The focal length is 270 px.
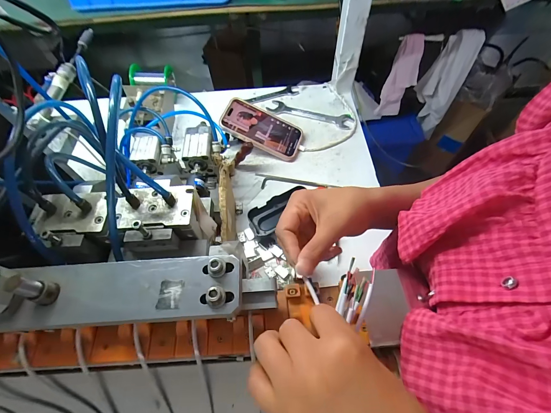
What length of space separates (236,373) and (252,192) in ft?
0.962

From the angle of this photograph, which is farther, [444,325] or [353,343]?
[444,325]

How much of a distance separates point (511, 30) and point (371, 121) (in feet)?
2.796

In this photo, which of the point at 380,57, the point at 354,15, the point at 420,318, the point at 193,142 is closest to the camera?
the point at 420,318

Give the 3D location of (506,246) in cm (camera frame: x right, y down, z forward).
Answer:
(16.4, 2.8, 19.2)

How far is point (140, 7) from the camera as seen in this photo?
1.711ft

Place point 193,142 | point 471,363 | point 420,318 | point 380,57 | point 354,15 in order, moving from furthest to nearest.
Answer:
1. point 380,57
2. point 354,15
3. point 193,142
4. point 420,318
5. point 471,363

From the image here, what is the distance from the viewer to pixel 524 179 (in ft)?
0.640

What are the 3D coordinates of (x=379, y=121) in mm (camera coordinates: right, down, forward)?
(388, -317, 1005)

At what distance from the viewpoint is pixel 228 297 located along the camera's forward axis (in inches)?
7.11

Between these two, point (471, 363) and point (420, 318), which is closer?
point (471, 363)

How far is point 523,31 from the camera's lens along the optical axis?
121.7 centimetres

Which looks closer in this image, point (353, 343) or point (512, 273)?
point (353, 343)

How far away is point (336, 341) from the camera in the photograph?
15.4 cm

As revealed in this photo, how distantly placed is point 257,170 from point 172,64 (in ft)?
6.278

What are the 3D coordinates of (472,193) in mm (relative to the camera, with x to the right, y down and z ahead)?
(151, -10, 208)

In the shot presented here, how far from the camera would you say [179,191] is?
0.251 meters

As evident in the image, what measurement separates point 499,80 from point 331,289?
1156 mm

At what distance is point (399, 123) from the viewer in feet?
3.314

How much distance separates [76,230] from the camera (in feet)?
0.770

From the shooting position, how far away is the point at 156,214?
0.241m

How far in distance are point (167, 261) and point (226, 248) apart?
0.043 m

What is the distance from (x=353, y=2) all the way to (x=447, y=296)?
485 mm
